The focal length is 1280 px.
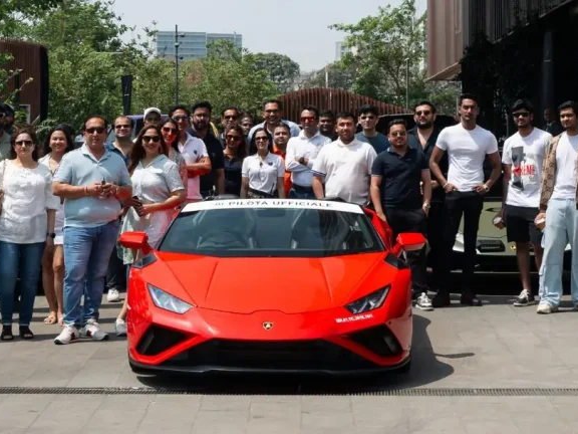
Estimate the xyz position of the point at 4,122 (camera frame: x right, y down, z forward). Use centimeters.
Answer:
(-254, -85, 1143)

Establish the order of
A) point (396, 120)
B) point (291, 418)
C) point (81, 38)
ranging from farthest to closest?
point (81, 38) → point (396, 120) → point (291, 418)

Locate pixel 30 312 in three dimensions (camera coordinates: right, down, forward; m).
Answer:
(-2.13, 0.79, 10.57)

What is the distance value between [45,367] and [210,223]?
1.58 metres

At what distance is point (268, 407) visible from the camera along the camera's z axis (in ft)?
24.9

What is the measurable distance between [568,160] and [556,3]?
1429cm

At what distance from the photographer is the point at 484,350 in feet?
32.3

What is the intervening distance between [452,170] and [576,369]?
390 centimetres

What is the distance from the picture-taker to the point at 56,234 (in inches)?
455

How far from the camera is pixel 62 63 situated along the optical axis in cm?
4680

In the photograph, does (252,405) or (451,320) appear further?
(451,320)

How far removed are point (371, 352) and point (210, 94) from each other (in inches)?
2746

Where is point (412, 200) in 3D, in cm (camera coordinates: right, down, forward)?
(118, -16, 1223)

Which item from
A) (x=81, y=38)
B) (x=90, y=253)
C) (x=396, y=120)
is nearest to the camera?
(x=90, y=253)

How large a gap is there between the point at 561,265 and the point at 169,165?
380 centimetres

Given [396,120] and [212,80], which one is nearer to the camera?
[396,120]

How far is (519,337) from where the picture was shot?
34.3ft

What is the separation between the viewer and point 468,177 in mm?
12423

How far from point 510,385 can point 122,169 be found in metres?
3.69

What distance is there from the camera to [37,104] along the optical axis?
135 feet

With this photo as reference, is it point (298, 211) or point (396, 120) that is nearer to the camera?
point (298, 211)

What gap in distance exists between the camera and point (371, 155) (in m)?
12.5

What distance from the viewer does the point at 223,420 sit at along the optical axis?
7235 millimetres
